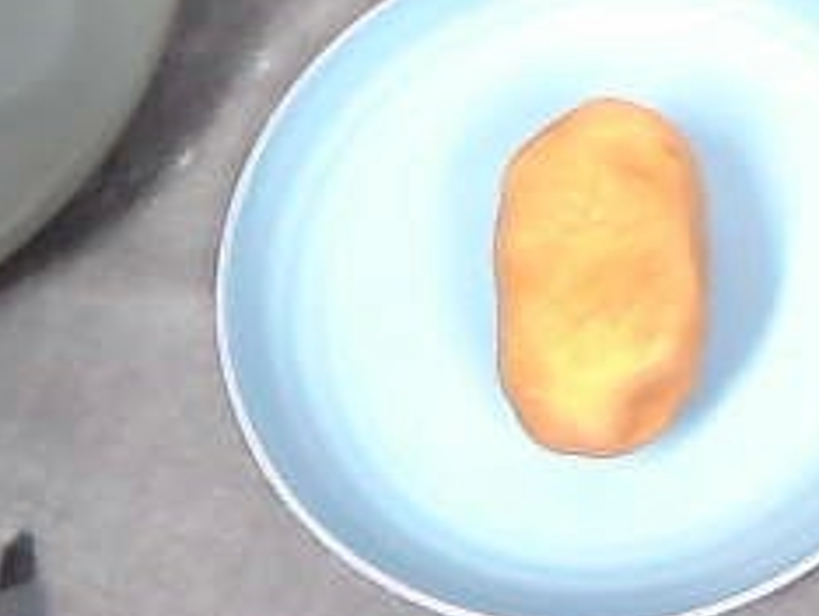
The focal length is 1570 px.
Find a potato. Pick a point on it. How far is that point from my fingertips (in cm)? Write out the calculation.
Where the fingertips would meet: pixel (603, 576), depth ≈ 13.4 cm
Potato: pixel (596, 250), depth ≈ 36.9 cm
Ahead = object depth − fingertip depth = 36.9 − 13.4 = 23.5 cm
Right of the fingertips ≈ -0.2 cm
Down from the fingertips ≈ -3.1 cm
Straight-line distance = √(ahead² + right² + down²) = √(23.5² + (-0.2)² + (-3.1)²) = 23.7 cm
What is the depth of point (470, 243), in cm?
43.5
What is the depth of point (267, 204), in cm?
43.2
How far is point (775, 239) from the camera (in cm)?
42.1
